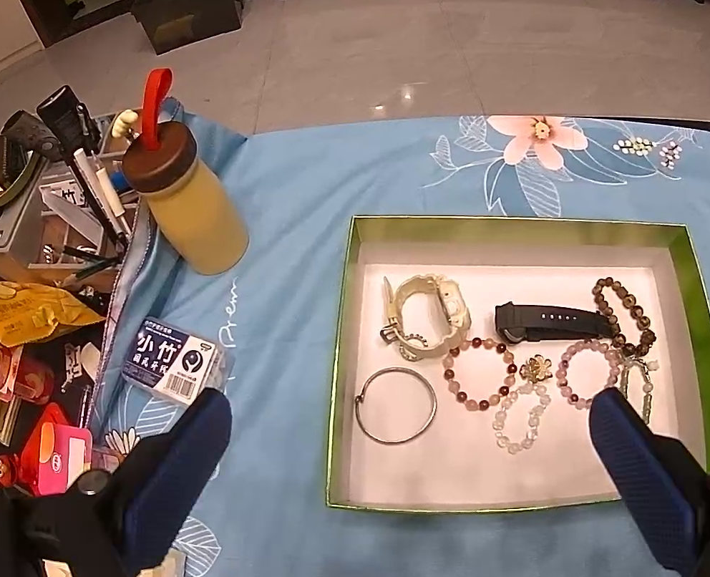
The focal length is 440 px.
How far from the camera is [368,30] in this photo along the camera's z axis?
1.308 metres

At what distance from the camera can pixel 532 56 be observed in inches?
46.39

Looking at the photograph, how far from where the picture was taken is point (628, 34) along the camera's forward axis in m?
1.213

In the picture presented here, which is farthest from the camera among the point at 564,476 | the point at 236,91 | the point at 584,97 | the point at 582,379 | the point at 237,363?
the point at 236,91

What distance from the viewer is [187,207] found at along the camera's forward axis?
33.5cm

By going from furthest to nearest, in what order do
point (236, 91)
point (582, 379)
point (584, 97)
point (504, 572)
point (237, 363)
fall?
point (236, 91) → point (584, 97) → point (237, 363) → point (582, 379) → point (504, 572)

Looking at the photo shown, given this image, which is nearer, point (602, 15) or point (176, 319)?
point (176, 319)

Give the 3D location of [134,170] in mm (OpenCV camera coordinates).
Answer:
(-169, -86, 295)

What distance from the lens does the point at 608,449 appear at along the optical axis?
93mm

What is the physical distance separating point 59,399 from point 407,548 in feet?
1.189

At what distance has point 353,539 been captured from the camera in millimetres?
292

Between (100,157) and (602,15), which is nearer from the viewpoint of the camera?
(100,157)

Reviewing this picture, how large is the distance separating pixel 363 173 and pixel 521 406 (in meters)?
0.269

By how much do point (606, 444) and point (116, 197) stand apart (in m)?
0.404

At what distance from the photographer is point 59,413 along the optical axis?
353 mm

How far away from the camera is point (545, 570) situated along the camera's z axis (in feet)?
0.846

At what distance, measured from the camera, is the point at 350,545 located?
0.289m

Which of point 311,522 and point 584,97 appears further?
point 584,97

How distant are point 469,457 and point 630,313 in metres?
0.189

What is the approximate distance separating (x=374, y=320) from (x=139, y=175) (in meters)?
0.220

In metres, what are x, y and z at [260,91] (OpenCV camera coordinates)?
(-0.299, -0.591, 1.225)

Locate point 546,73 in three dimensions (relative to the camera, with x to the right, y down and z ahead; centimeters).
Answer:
(57.5, -66.2, 114.2)
